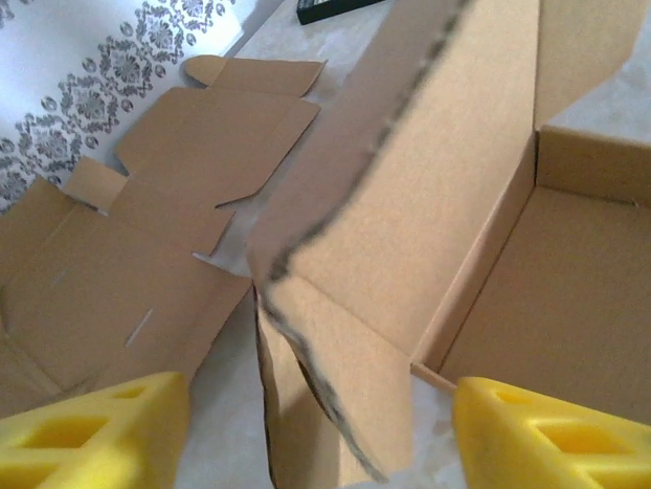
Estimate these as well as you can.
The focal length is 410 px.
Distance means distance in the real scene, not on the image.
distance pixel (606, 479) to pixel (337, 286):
7 centimeters
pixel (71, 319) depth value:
38 centimeters
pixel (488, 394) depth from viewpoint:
8 centimeters
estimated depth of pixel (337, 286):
12 centimeters
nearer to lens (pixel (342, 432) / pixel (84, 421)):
pixel (84, 421)
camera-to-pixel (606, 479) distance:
6 centimeters
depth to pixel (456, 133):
15 centimeters
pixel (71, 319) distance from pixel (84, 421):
37 centimeters
